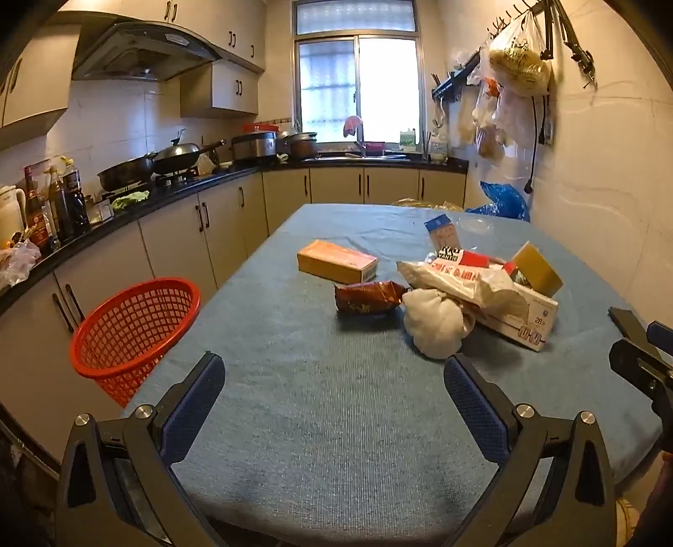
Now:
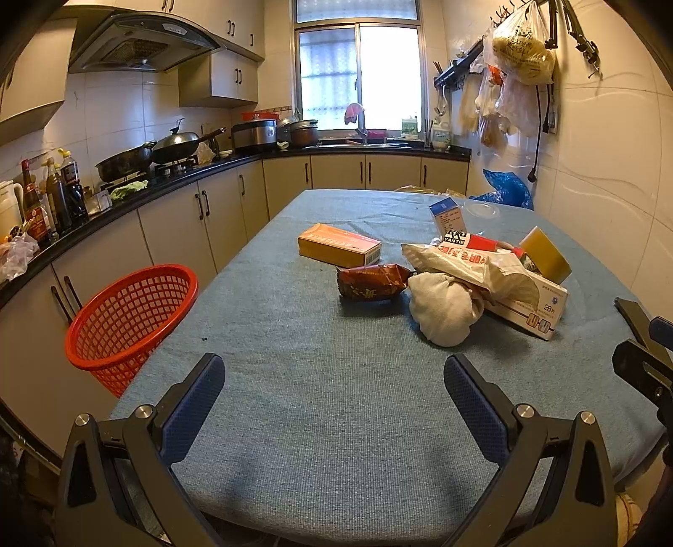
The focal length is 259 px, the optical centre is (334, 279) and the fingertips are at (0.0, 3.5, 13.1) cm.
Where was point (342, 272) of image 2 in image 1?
[339, 289]
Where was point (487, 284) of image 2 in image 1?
[478, 299]
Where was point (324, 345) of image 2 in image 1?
[323, 358]
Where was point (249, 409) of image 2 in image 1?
[252, 418]
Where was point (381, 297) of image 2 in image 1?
[377, 312]
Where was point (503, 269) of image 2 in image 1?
[492, 286]
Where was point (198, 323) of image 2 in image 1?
[201, 336]
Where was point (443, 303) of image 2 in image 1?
[435, 317]
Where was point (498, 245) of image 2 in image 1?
[490, 260]
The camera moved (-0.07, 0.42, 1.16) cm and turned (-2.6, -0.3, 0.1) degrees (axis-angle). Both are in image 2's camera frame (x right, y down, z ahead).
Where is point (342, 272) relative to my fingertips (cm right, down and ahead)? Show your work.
In image 1: (339, 289)
Lens distortion: small
Without the rotation = (339, 289) rotated by (2.6, 0.3, -0.1) degrees = (340, 277)
Disparity in y = 277 - 272 = 5 px, too small to triangulate
Estimated depth: about 21.9 cm
Right of the camera = (x - centre x) * depth / focal length = (342 - 334) * 21.9 / 259 = 0.7 cm
Down from the camera = (y - centre y) * depth / focal length = (272 - 279) * 21.9 / 259 = -0.6 cm
Offset = (right, down, depth) - fingertips = (0.7, -0.6, 21.9) - (0.0, 3.5, 13.1) = (0.7, -4.1, 8.8) cm
Would closing now pinch that exact spot? no
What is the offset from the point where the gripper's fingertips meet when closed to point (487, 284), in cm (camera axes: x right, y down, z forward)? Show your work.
In image 1: (478, 299)
Lens distortion: too large to triangulate
Estimated depth: about 17.0 cm
Right of the camera: about 11.5 cm
Down from the camera: about 0.4 cm
Offset = (right, down, depth) - fingertips = (11.5, 0.4, 17.0) - (0.0, 3.5, 13.1) = (11.5, -3.1, 3.9) cm
Would closing now pinch that exact spot? no
